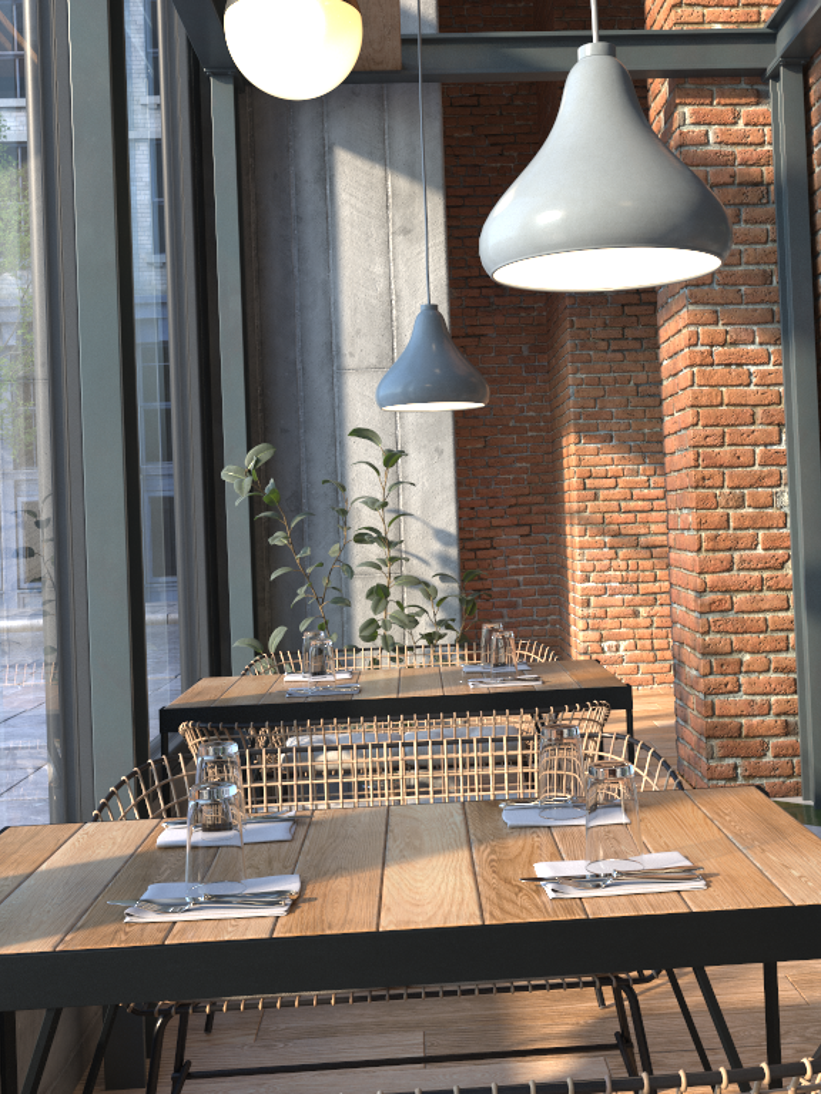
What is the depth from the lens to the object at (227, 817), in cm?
165.1
